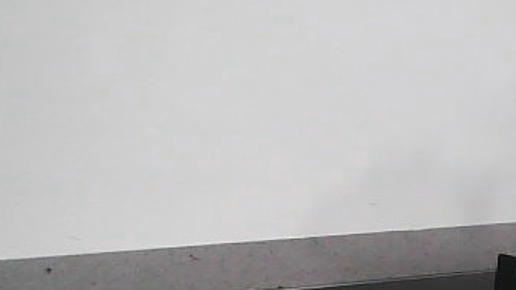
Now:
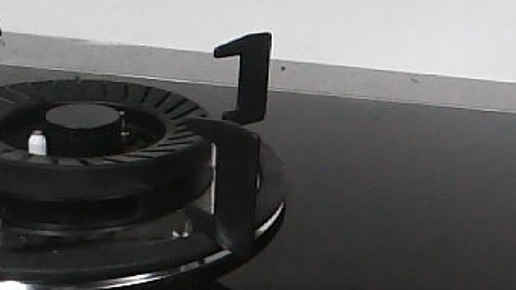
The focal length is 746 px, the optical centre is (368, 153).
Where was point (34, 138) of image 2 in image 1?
out of view
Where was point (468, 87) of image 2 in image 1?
[247, 254]
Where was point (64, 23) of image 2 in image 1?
out of view
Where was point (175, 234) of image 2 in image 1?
out of view
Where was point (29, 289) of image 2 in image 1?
out of view
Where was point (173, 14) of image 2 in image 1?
out of view
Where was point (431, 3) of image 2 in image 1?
[200, 178]
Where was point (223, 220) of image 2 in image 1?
out of view
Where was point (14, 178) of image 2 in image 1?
out of view
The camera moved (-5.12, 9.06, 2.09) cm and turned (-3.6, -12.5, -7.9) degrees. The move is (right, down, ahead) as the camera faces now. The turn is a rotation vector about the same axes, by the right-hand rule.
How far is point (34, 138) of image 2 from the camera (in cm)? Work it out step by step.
Match in image 1: out of view, so can't triangulate
Depth by eye ≈ 31.7 cm
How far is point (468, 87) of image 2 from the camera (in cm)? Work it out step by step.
Match in image 1: (247, 254)
Lens distortion: small
Corrected for the turn = (247, 254) rotated by (3.6, 12.5, 7.9) degrees = (401, 199)
Shift in y = 199 - 87 = 112 px
Pixels from centre = 199 - 153 = 46 px
Depth = (focal length * move down - pixels from centre * move ahead) / shift = (746 * 9.06 - 46 * 2.09) / 112 = (6758.76 - 96.14) / 112 = 6662.62 / 112 = 59.5 cm
